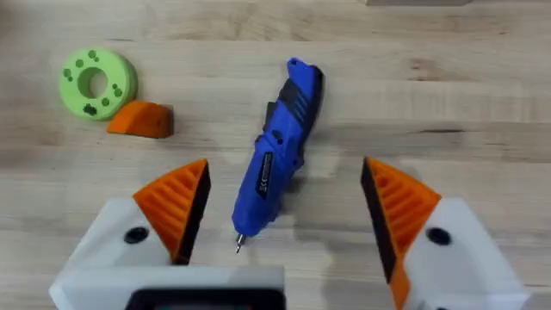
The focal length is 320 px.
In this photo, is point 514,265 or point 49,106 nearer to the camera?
point 514,265

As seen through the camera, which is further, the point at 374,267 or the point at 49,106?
the point at 49,106

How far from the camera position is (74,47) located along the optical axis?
1.309 ft

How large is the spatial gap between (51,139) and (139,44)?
0.547 feet

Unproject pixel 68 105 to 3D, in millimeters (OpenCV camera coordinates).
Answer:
(-253, -54, 377)

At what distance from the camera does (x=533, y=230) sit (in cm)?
35.3

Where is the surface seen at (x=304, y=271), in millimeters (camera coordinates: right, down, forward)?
(29, 144, 373)

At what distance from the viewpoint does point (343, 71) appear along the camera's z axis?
373mm

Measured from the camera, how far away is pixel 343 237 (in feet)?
1.214

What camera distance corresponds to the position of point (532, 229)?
35.4 cm

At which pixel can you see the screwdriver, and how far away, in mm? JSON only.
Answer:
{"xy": [277, 155], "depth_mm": 336}

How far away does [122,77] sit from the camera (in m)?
0.372

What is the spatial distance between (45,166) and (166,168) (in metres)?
0.160

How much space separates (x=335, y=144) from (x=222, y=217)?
162 mm

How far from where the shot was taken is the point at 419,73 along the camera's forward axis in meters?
0.366

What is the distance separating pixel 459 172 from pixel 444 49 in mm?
143

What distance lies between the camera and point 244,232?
1.125 ft
